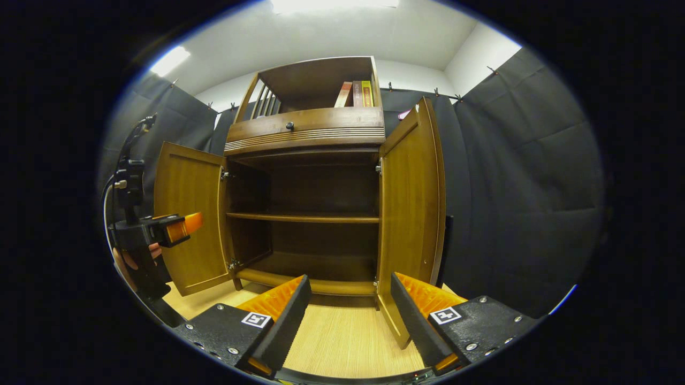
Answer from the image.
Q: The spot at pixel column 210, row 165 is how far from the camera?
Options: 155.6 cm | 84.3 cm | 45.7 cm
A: 45.7 cm
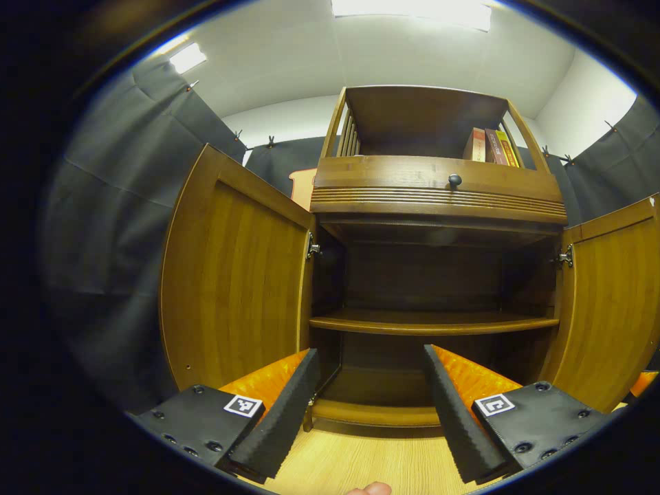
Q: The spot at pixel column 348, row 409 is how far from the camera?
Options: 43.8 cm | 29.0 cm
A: 43.8 cm
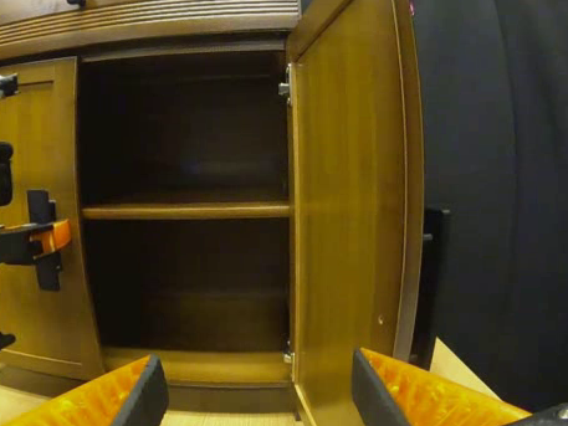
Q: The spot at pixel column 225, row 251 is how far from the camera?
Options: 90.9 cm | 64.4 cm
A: 90.9 cm
